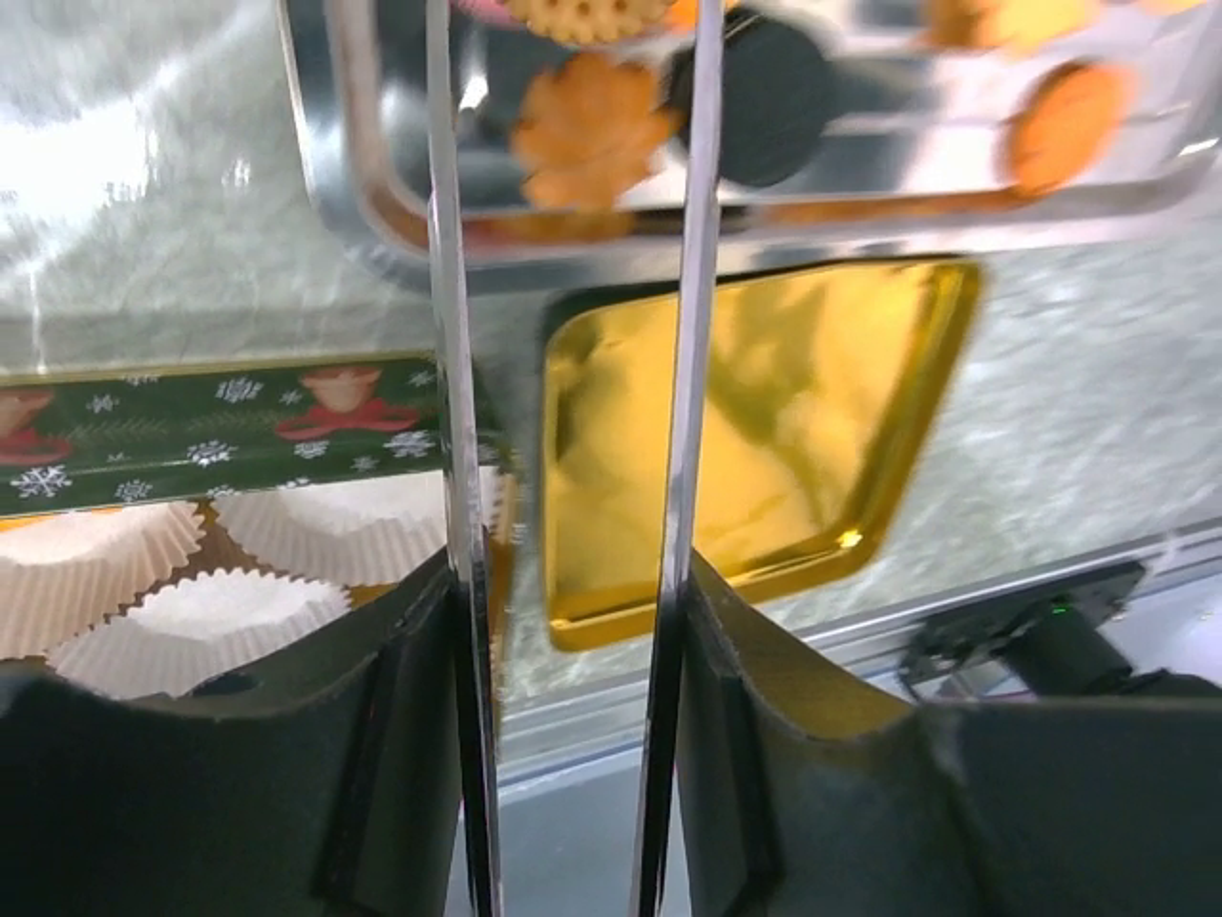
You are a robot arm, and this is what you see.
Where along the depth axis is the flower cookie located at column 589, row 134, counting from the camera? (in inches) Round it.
~8 in.

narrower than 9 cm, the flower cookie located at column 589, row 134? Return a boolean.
True

